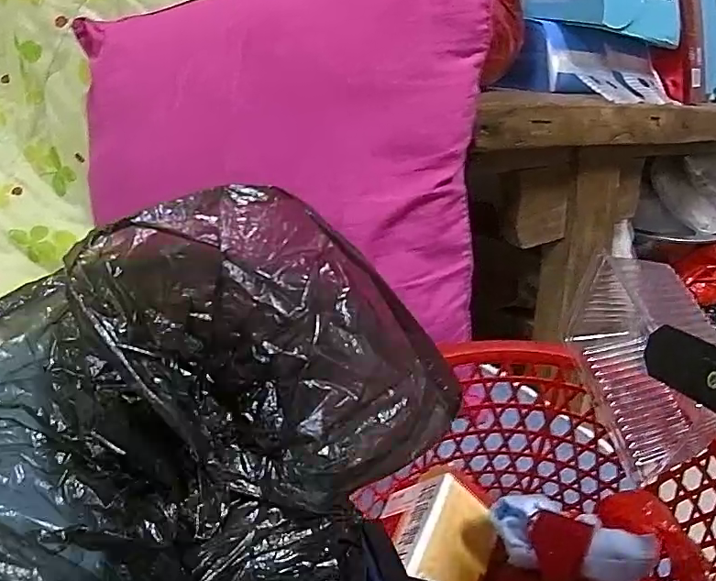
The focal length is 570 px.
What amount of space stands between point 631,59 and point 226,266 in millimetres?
634

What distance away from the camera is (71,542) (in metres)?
0.076

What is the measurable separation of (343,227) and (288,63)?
0.451 feet

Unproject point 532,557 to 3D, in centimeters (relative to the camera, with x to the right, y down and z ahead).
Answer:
(7.9, 10.8, 21.3)

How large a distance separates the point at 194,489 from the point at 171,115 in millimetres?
435

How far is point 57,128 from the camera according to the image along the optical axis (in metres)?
0.793

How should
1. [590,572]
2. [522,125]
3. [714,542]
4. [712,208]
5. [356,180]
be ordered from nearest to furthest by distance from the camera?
[590,572] → [714,542] → [356,180] → [522,125] → [712,208]

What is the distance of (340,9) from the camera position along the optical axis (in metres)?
0.400

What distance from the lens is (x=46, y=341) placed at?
8.6 centimetres

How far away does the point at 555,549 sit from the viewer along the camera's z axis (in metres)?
0.205

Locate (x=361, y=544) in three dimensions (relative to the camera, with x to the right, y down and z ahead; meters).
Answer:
(0.002, 0.049, 0.101)

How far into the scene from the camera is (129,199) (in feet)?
1.643

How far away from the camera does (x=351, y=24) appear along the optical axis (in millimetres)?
398

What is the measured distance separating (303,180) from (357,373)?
0.339m

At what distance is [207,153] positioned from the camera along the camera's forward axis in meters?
0.452

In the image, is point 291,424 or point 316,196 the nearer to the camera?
point 291,424

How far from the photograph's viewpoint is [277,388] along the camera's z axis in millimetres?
98

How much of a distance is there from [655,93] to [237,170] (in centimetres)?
47.8

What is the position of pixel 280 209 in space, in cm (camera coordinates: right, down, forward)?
(-1.4, -1.5, 10.5)

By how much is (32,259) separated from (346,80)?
675 millimetres

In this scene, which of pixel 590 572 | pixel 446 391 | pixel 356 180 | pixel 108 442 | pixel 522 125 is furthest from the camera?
pixel 522 125

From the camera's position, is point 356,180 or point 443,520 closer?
point 443,520
